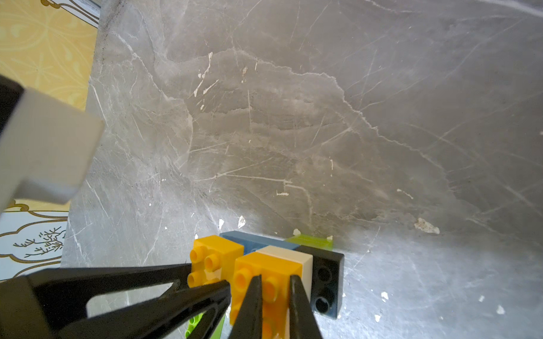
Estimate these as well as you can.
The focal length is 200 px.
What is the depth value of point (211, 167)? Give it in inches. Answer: It's 8.6in away.
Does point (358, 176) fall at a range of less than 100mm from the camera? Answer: No.
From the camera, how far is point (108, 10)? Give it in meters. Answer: Somewhere near 0.366m.
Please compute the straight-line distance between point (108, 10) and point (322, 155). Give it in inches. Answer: About 18.4in, straight-line.
